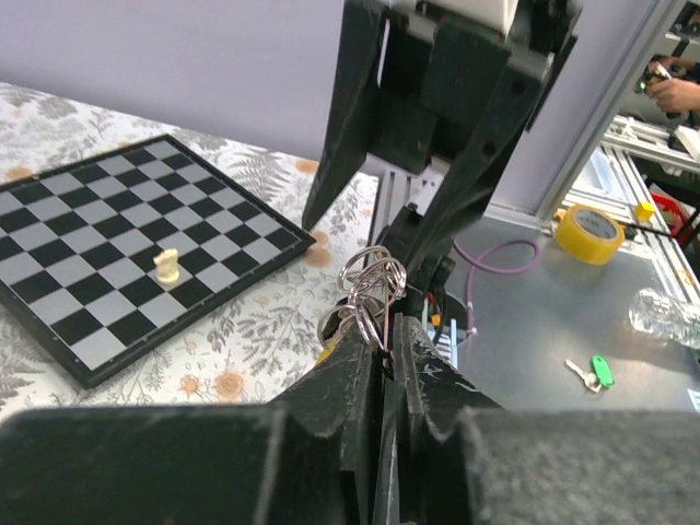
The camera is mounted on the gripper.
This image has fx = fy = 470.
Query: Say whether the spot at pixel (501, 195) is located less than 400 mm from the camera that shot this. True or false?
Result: False.
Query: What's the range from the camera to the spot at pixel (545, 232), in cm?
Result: That's 80.1 cm.
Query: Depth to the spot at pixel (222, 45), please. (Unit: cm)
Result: Depth: 74.0 cm.
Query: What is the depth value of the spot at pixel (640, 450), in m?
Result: Approximately 0.030 m.
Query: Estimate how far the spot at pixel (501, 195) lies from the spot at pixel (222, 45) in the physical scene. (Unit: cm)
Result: Close to 51.9 cm.
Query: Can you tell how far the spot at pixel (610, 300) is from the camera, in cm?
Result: It's roughly 70.3 cm from the lens.
